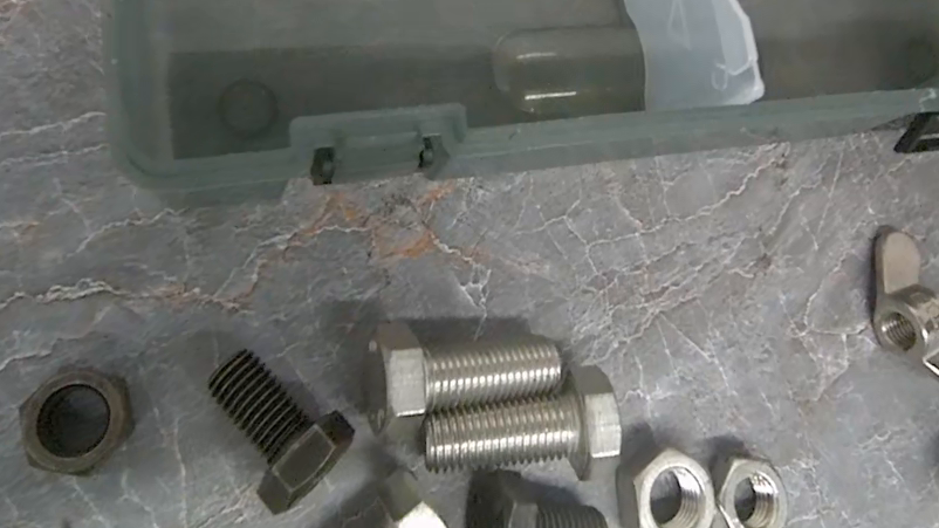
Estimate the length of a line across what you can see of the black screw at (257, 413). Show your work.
Physical span: about 3.5 cm
Endpoints: (215, 371), (321, 478)
Apparent span = sqrt((321 - 215)^2 + (478 - 371)^2) = 151 px
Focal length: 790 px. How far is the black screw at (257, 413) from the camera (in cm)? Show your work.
Distance from the camera = focal length * physical span / apparent span = 790 * 3.5 / 151 = 18.3 cm
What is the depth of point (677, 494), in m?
0.223
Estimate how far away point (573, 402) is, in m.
0.203
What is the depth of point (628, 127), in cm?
19.4
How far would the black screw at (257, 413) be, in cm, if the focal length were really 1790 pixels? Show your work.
Distance from the camera = focal length * physical span / apparent span = 1790 * 3.5 / 151 = 41.5 cm
